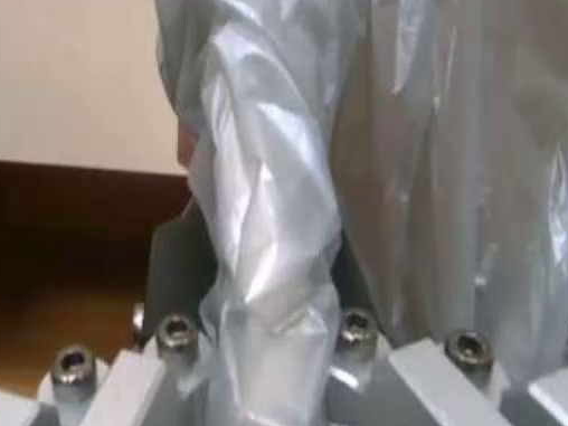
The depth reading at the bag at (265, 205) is 103 mm.
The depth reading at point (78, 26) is 323 mm.
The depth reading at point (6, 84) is 327 mm.
